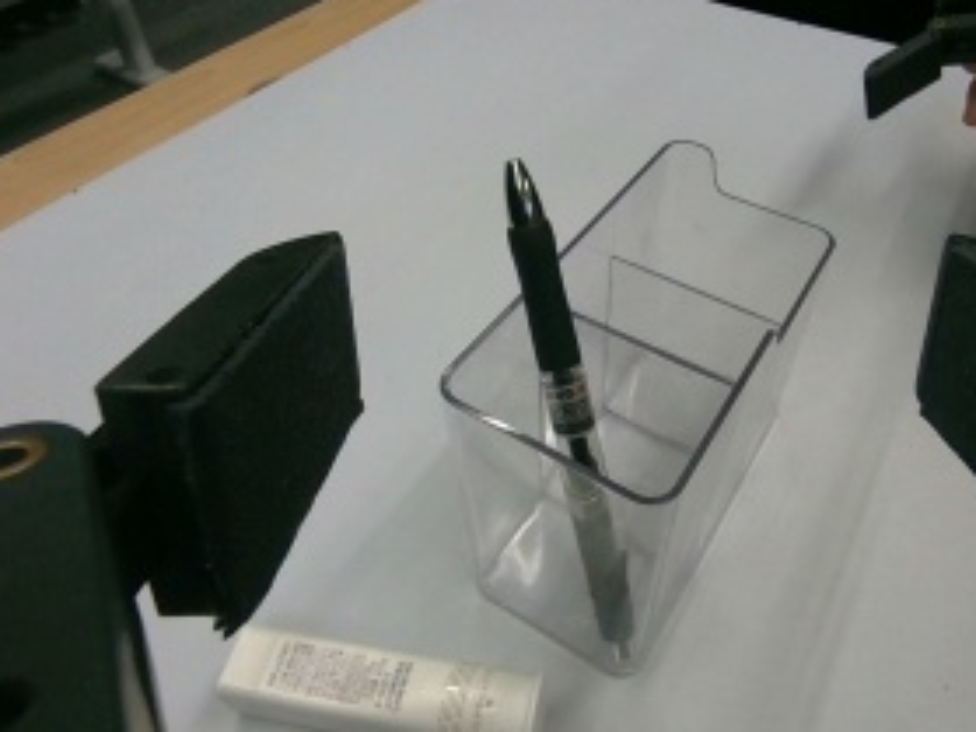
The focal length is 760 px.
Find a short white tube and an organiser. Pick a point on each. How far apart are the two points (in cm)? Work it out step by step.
Short white tube: pixel (302, 681), depth ~ 20.5 cm
Organiser: pixel (652, 292), depth ~ 23.8 cm
Offset across the image ~ 14.5 cm
Depth offset = 23.8 - 20.5 = 3.3 cm
Total distance = sqrt(offset across the image**2 + depth offset**2) = sqrt(14.5**2 + 3.3**2) = 14.9 cm
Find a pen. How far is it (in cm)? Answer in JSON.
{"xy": [529, 232], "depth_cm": 18.7}
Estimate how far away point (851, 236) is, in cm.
37.8
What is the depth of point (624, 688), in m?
0.23
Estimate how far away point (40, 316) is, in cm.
33.0
